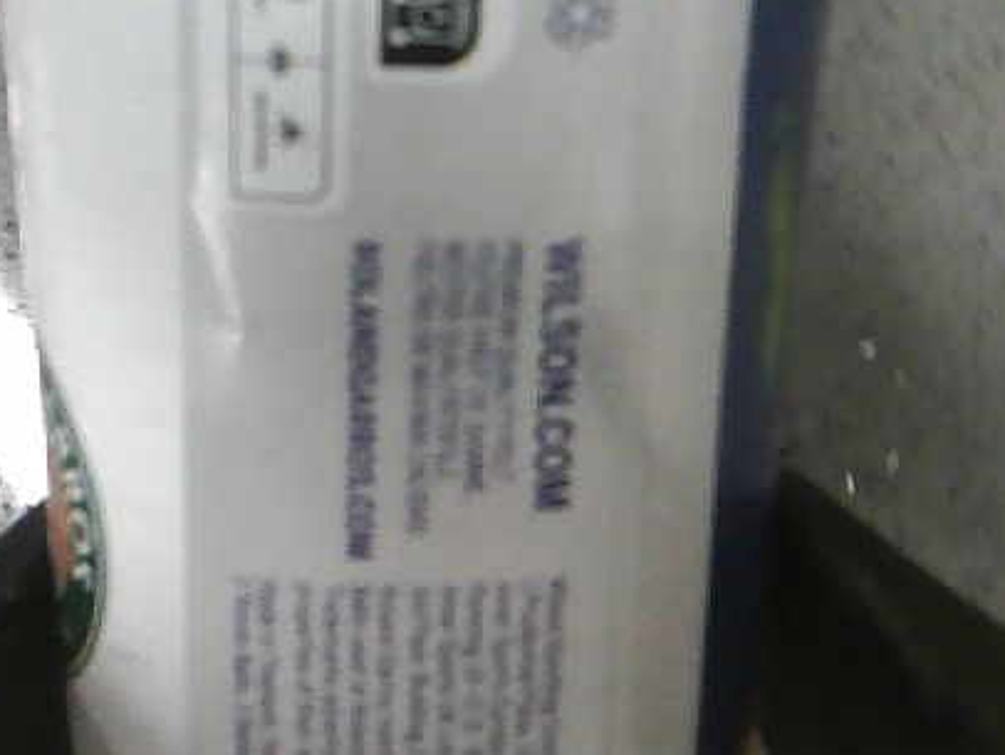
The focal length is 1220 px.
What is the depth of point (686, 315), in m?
0.08
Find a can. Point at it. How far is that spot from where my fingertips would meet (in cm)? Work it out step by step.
Where the fingertips would meet: at (426, 575), depth ≈ 11.7 cm
Can: at (404, 172), depth ≈ 7.2 cm
Ahead = object depth − fingertip depth = 7.2 − 11.7 = -4.5 cm
Right of the fingertips ≈ -0.2 cm
Down from the fingertips ≈ -3.6 cm
Distance = √(ahead² + right² + down²) = √((-4.5)² + (-0.2)² + (-3.6)²) = 5.8 cm
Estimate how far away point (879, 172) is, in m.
0.25
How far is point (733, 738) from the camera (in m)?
0.07
